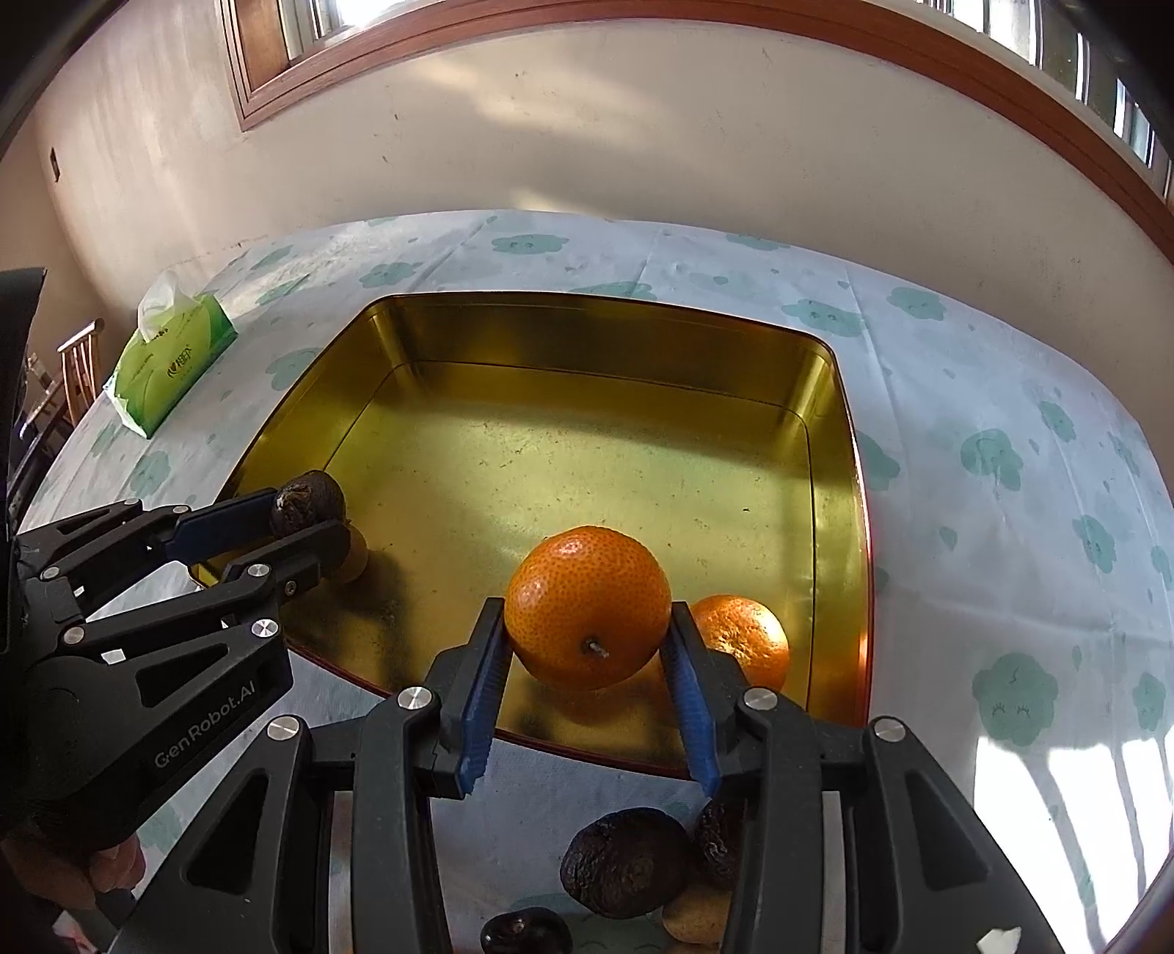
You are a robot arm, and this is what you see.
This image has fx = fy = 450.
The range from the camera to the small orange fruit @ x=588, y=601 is 9.7 centimeters.
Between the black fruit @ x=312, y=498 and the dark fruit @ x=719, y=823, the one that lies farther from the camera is the black fruit.
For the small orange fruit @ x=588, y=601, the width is 3.9 centimeters.
